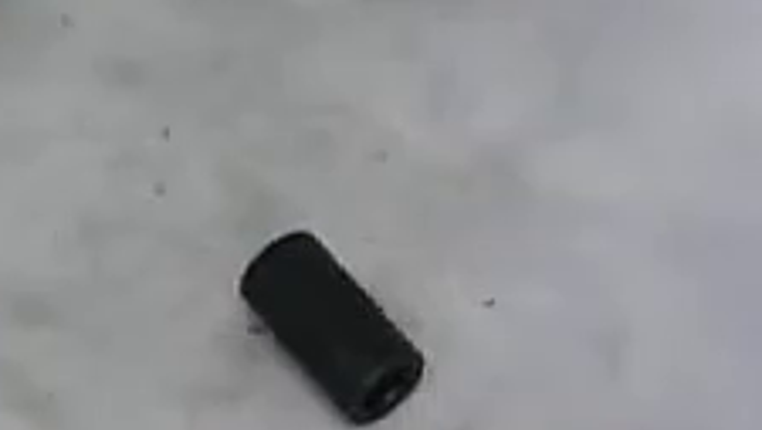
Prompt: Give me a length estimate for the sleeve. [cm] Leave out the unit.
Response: 3.9

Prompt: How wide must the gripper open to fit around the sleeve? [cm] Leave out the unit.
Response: 1.9

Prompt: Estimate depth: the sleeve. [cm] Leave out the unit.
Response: 30.0

